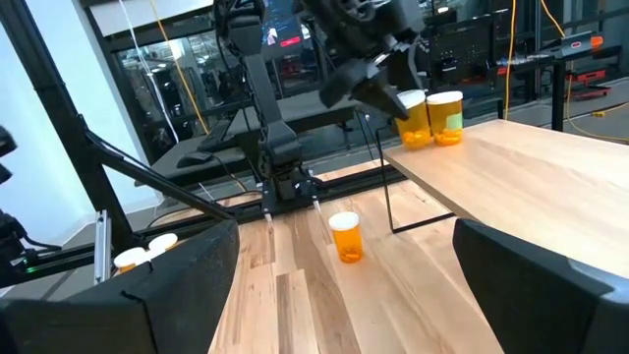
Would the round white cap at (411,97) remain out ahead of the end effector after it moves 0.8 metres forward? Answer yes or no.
No.
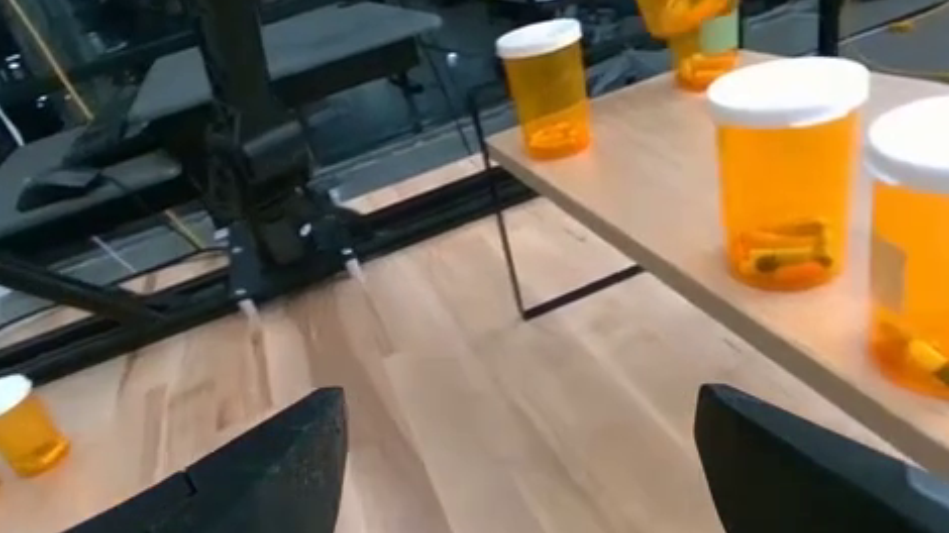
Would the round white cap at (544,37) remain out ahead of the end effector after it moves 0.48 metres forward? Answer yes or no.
No.
